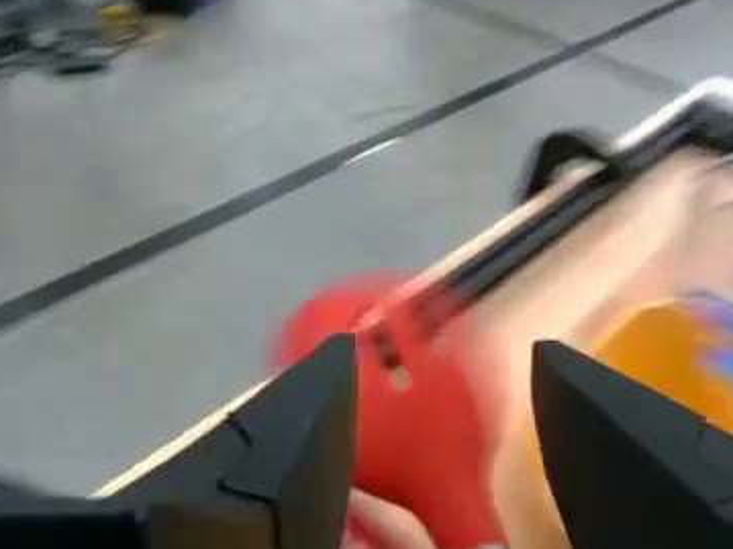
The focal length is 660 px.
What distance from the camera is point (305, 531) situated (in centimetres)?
7.0

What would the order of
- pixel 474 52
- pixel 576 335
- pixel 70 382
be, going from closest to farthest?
pixel 576 335, pixel 70 382, pixel 474 52

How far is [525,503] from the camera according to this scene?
0.923 ft

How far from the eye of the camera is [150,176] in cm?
186.6

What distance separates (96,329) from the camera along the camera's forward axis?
56.40 inches

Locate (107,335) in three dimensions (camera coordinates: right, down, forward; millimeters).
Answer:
(-549, 128, 1420)

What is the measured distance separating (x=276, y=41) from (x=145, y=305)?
1.526m

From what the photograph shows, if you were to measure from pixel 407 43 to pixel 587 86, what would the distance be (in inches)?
29.46

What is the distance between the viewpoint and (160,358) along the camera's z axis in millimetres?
1385

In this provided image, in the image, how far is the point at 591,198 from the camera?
52.2 centimetres

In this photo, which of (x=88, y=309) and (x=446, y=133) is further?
(x=446, y=133)

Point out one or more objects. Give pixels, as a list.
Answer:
- red spoon [391,366]

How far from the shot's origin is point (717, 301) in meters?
0.457

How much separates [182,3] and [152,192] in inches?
50.20

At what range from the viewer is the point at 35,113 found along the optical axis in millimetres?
2081

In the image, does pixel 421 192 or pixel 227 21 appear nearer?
pixel 421 192

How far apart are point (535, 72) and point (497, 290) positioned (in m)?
2.351

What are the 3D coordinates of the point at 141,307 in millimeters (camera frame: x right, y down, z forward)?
(-501, 72, 1493)
